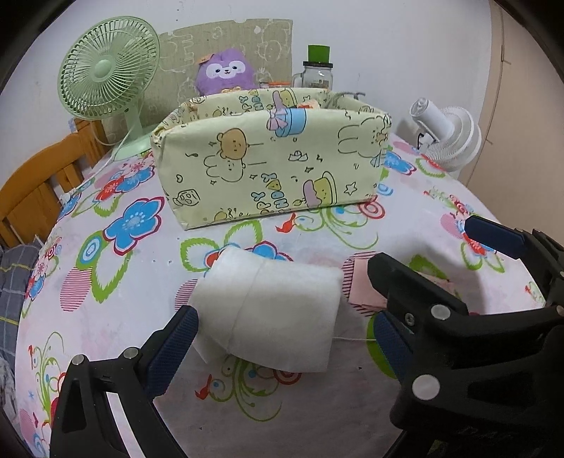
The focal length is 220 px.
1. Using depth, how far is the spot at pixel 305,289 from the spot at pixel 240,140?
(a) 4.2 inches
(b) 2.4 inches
a
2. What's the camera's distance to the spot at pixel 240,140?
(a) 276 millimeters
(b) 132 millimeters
b
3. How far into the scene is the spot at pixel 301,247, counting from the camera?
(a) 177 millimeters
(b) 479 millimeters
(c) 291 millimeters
a
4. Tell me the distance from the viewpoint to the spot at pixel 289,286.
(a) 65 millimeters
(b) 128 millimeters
b
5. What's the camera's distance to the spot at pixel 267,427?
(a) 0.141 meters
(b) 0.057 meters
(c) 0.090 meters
c
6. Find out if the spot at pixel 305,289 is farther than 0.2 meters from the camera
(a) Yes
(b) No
b
